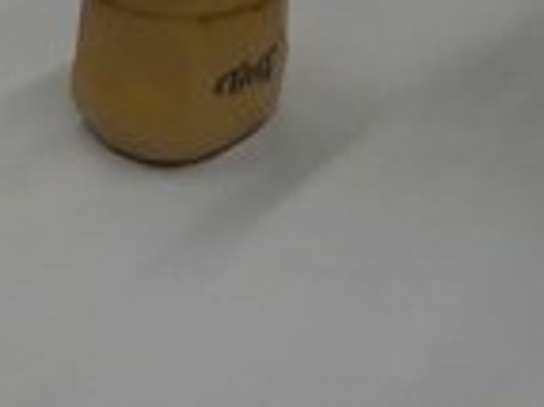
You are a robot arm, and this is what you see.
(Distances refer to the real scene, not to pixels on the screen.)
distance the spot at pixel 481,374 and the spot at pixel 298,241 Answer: ~7.4 centimeters.
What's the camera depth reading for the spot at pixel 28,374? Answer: ~22.5 centimeters.
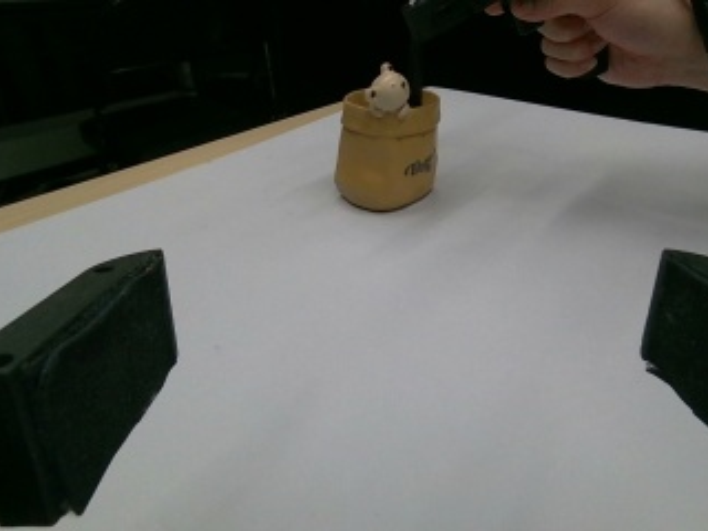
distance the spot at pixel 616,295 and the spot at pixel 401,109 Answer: ~18.6 centimeters.
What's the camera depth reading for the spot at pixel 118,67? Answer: ~125.9 centimeters.
